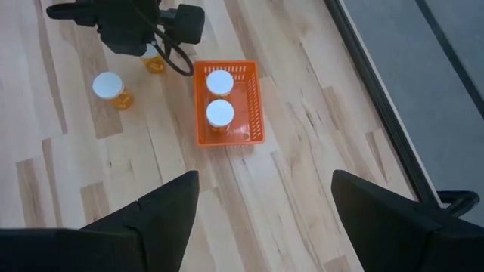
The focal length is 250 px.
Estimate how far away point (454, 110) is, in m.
1.558
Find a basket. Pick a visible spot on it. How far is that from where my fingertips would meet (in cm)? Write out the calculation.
Where the fingertips would meet: at (266, 179), depth ≈ 10.9 cm
Basket: at (253, 113), depth ≈ 44.8 cm
Forward = object depth − fingertip depth = 44.8 − 10.9 = 33.9 cm
Right of the fingertips ≈ 0.9 cm
Down from the fingertips ≈ -6.1 cm
Distance = √(forward² + right² + down²) = √(33.9² + 0.9² + (-6.1)²) = 34.5 cm
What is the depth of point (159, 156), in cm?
43.5
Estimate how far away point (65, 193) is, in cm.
40.3
